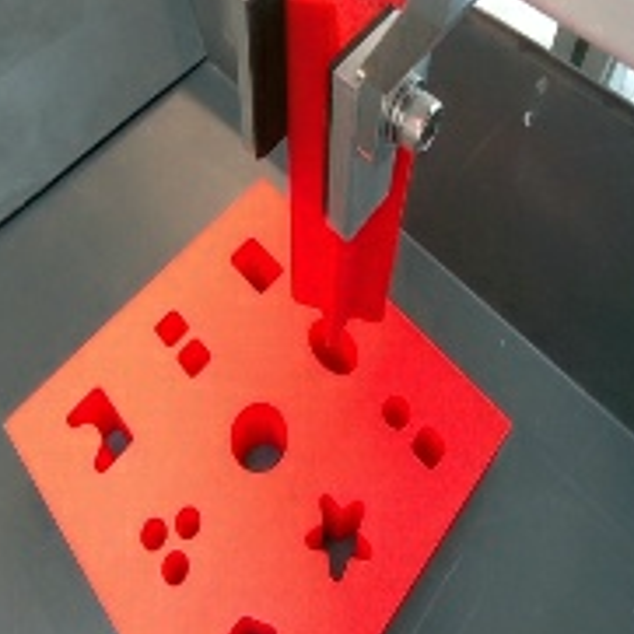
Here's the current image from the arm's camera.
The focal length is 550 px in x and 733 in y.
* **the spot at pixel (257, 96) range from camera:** 13.8 cm
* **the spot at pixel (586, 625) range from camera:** 35.5 cm
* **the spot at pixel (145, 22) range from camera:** 51.8 cm
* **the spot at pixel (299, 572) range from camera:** 31.2 cm
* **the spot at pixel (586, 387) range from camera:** 41.8 cm
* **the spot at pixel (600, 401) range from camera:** 41.6 cm
